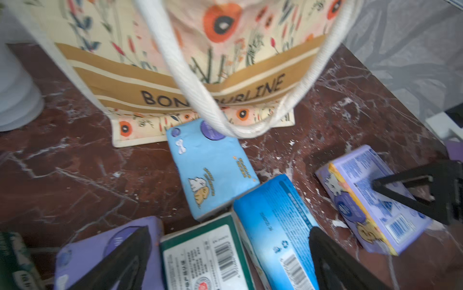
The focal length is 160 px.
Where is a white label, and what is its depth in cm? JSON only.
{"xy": [207, 259], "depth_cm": 18.0}
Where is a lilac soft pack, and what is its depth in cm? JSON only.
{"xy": [95, 248], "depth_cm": 16.8}
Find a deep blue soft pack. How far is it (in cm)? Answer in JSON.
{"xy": [273, 226], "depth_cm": 19.6}
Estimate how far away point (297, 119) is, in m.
0.381
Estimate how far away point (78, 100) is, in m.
0.317
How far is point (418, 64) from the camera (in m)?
0.467
